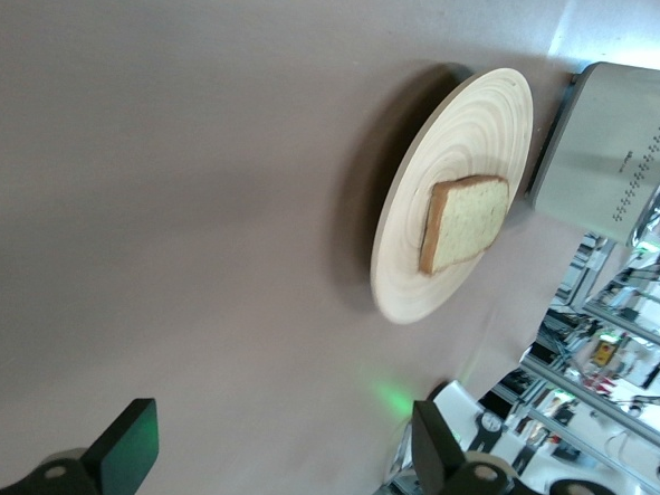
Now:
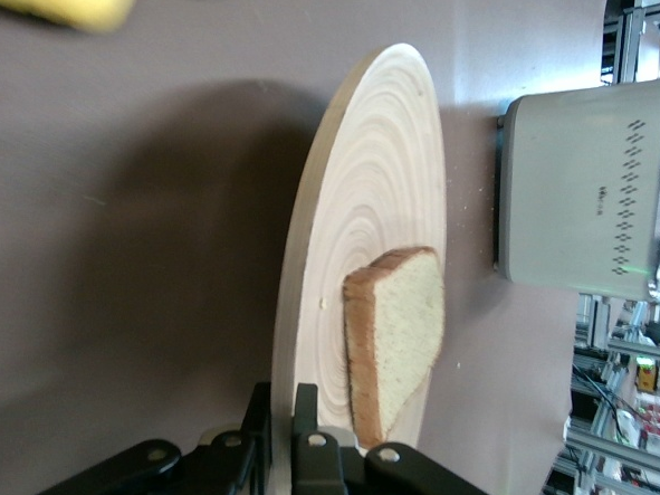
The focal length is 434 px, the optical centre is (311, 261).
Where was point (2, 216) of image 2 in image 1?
[323, 60]
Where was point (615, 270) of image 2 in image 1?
[615, 217]
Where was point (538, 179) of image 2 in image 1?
[586, 133]
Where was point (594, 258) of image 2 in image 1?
[603, 204]
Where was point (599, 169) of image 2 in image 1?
[634, 137]
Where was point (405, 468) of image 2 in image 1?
on the gripper
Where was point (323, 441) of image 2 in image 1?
on the gripper
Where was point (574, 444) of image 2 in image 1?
[529, 370]
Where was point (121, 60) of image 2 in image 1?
out of view
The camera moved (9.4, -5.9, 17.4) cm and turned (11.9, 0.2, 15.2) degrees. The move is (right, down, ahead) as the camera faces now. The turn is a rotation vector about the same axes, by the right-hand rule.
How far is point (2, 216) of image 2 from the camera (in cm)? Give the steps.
Match in image 1: (323, 60)
Lens distortion: small
Corrected for the turn = (323, 60) rotated by (-11.9, -0.2, -15.2) degrees = (283, 164)
Disparity in x = 283 − 2 = 281 px
Pixels from centre = 283 − 311 = -28 px
Depth = (focal length × move right − pixels from centre × move ahead) / disparity = (434 × 9.4 − (-28) × 17.4) / 281 = (4079.6 − (-487.2)) / 281 = 4566.8 / 281 = 16.3 cm
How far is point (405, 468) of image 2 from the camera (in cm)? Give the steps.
Match in image 1: it moves with the camera, so can't triangulate
Depth ≈ 10.4 cm
